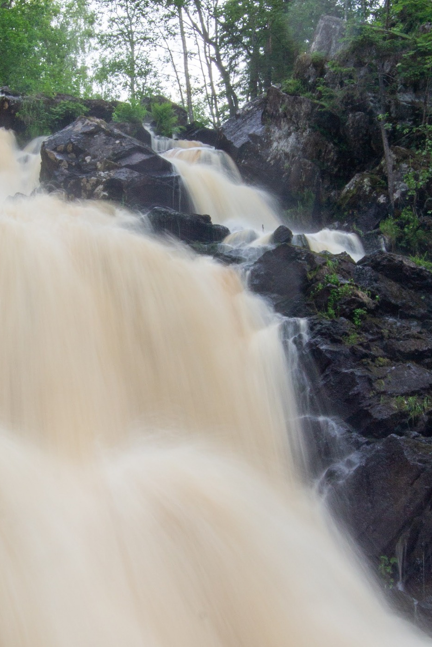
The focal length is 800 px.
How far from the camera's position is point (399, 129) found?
15.2m

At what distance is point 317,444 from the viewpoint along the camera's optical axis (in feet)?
27.4

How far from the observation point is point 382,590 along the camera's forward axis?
7252 millimetres

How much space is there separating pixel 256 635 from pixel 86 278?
16.0 ft

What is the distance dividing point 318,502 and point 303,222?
864cm

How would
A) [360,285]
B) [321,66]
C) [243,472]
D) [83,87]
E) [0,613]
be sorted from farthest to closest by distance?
[83,87]
[321,66]
[360,285]
[243,472]
[0,613]

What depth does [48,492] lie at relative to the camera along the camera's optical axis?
681cm

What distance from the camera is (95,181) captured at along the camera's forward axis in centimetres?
1359

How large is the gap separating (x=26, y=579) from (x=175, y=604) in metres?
1.20

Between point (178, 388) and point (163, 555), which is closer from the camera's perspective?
point (163, 555)

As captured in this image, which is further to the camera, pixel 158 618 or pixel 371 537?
pixel 371 537

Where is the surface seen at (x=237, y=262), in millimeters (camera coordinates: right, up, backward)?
(274, 839, -10865)

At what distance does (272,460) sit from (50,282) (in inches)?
132

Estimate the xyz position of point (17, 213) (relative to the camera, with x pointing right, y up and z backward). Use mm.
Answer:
(-2942, 1642, -11661)

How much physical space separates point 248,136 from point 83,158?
4697 millimetres

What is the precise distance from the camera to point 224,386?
349 inches

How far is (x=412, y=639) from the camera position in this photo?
22.8 feet

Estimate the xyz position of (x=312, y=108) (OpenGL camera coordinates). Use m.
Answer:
(1.93, 4.34, -16.18)

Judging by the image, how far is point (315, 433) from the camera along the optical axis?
8.40 metres

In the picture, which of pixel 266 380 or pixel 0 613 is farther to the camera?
pixel 266 380

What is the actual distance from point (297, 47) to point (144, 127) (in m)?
5.71

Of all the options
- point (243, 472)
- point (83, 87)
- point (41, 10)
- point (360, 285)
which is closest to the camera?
point (243, 472)

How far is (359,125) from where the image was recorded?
15.7 metres
